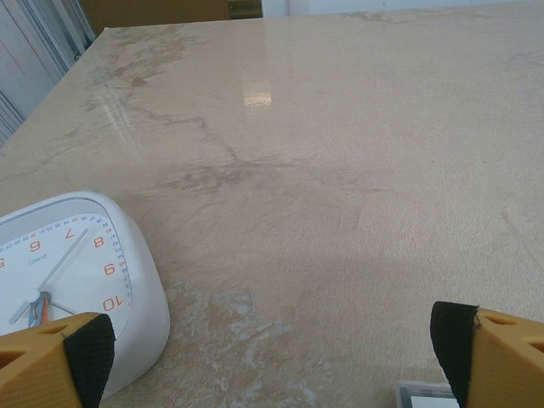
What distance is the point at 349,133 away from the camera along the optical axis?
245mm

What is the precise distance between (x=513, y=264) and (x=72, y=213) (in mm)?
221

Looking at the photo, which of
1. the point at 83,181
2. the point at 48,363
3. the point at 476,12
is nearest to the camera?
the point at 48,363

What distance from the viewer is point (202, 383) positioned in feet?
0.482

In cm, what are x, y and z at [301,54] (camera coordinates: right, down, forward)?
(3.2, -14.5, 32.7)

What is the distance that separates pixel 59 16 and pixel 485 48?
46.1 centimetres

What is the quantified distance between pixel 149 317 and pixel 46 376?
0.072 metres

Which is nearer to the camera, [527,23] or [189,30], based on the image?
[527,23]

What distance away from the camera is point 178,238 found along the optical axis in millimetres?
199

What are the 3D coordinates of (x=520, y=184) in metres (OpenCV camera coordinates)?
(0.154, -0.011, 0.201)

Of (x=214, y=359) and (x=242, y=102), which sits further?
(x=242, y=102)

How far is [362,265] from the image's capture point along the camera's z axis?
176mm

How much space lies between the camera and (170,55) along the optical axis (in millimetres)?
352

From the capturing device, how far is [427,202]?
19.8 cm

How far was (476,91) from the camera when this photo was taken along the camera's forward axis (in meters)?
0.263

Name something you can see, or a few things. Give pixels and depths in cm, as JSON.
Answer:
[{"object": "white alarm clock", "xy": [76, 298], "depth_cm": 13.8}]

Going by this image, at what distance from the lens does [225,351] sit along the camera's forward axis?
0.508ft

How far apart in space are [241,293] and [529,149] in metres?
0.210
